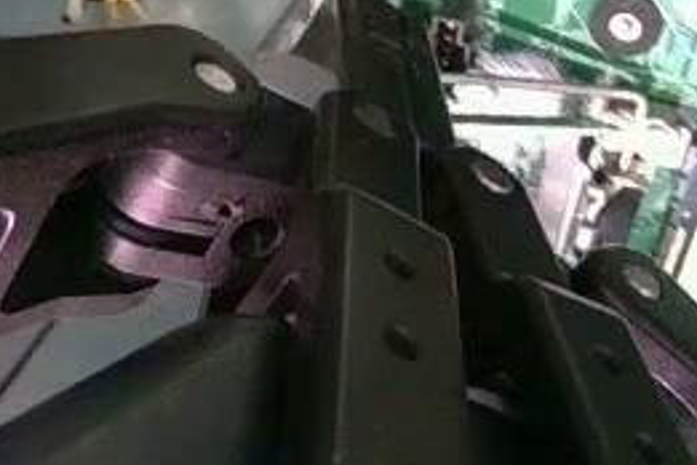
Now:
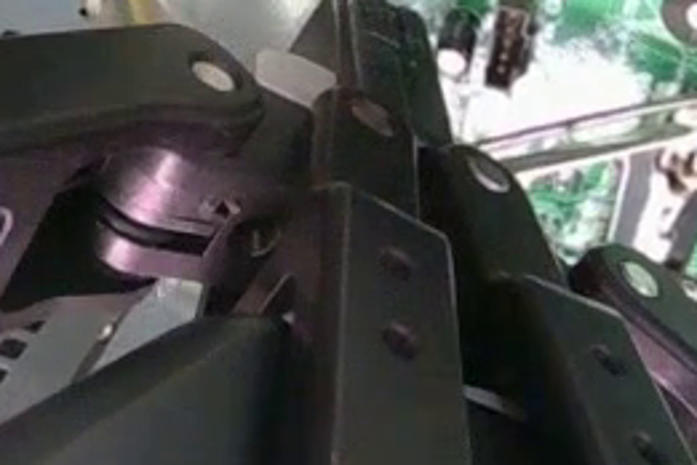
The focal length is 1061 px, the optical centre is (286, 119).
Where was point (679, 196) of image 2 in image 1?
[605, 191]
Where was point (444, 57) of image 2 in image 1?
hidden
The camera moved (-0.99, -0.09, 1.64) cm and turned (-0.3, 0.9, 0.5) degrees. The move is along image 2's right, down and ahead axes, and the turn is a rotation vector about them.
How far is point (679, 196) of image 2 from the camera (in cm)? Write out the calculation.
Same point in image 1: (605, 191)
Lens distortion: small
With the camera's turn undone = (605, 191) rotated by (0.3, -0.9, -0.5) degrees = (587, 182)
Disparity in x = 587 - 679 = -92 px
Pixels from centre = 587 - 286 = 301 px
Depth = (focal length * move right - pixels from centre * move ahead) / disparity = (1061 * (-0.99) - 301 * 1.64) / (-92) = (-1050.39 - 493.64) / (-92) = -1544.03 / (-92) = 16.8 cm
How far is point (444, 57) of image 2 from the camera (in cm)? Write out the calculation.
Same point in image 1: hidden, so can't triangulate
Depth by eye ~ 16.9 cm
